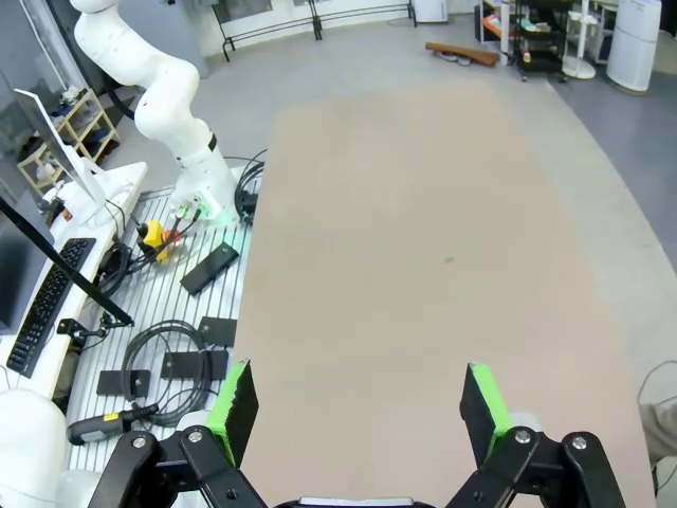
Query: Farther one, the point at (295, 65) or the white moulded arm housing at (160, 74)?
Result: point at (295, 65)
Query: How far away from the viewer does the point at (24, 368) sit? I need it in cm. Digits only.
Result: 71.0
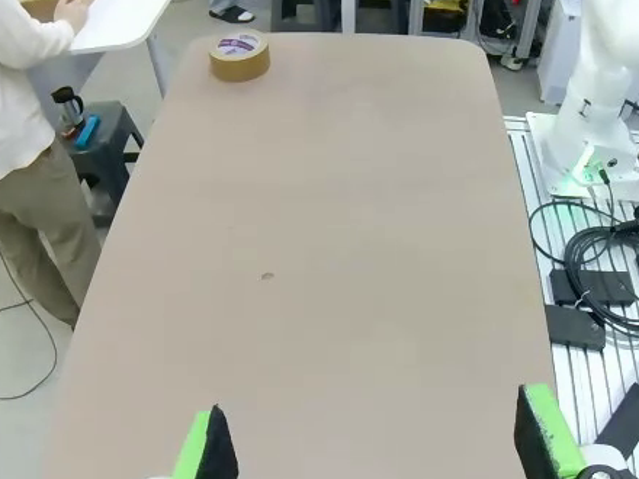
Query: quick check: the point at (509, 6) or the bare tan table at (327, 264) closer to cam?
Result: bare tan table at (327, 264)
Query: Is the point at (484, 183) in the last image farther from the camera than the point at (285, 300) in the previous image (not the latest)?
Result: Yes
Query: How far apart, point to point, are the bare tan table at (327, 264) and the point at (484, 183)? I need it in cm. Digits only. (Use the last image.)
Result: 27.5
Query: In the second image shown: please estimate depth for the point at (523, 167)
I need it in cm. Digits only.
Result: 97.7
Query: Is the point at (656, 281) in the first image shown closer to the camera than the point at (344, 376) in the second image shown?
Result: No
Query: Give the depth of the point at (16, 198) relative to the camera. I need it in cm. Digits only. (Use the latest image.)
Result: 101.1
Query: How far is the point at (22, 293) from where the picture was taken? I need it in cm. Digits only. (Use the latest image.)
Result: 174.0
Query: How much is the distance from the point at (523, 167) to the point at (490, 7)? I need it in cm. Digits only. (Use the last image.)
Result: 181.1
